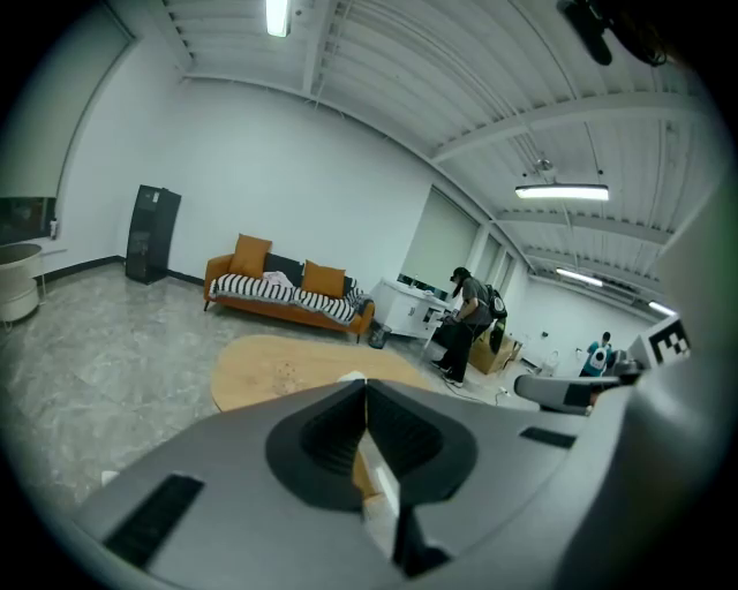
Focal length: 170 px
Of the two, the spot at pixel (347, 274) and the spot at pixel (408, 251), the one nearest the camera is the spot at pixel (347, 274).
Of the two, the spot at pixel (518, 355) and the spot at pixel (412, 269), the one nearest the camera is the spot at pixel (412, 269).
Of the two, the spot at pixel (520, 317) and the spot at pixel (215, 264), the one nearest the camera is the spot at pixel (215, 264).
As the crow flies, the spot at pixel (361, 247) to the spot at pixel (408, 251) is 0.9 m.
The scene depth at the spot at pixel (361, 247) is 2.3 m.
The vector from the spot at pixel (347, 274) to the spot at pixel (520, 317) has a length of 5.6 m.
